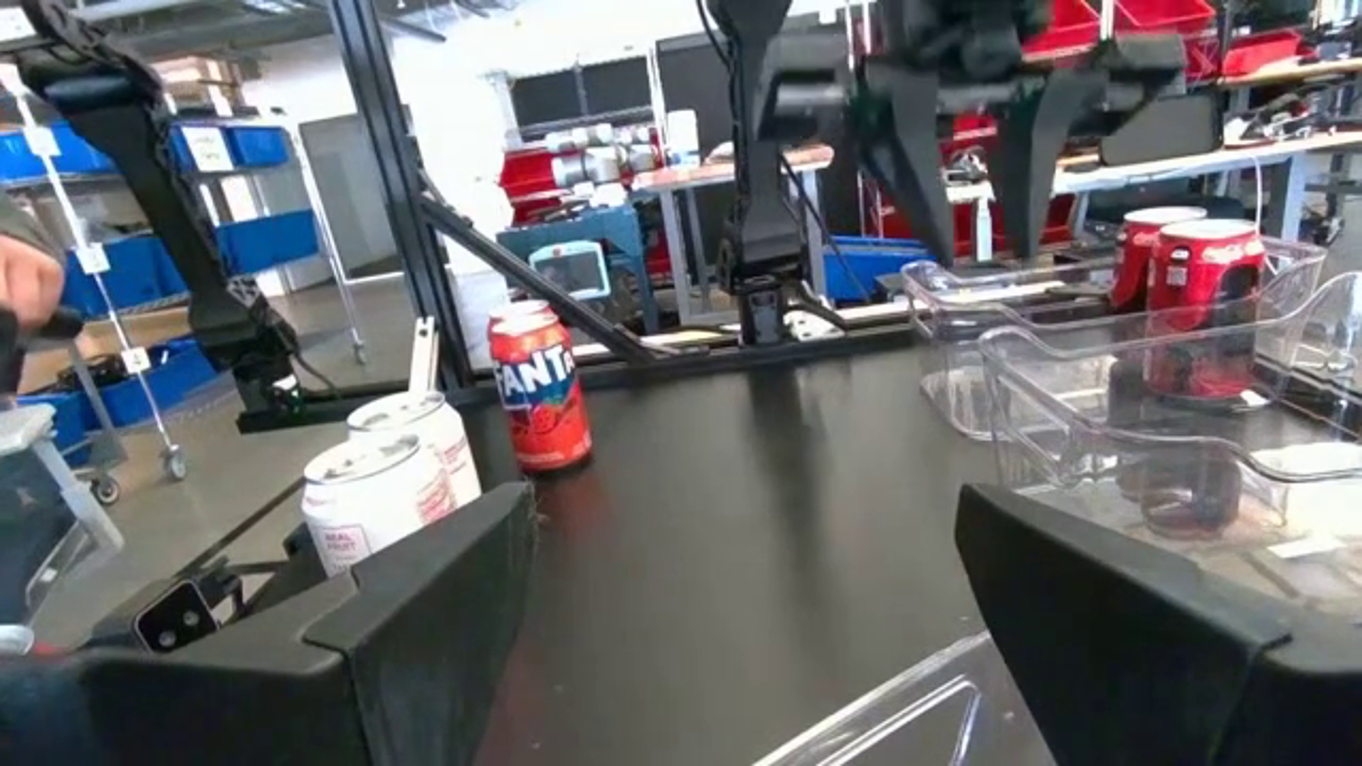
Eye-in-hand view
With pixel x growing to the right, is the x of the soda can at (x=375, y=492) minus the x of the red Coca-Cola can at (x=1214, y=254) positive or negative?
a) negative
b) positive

a) negative

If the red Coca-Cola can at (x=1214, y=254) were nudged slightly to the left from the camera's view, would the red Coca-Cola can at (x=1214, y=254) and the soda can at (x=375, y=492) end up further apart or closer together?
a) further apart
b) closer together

b) closer together

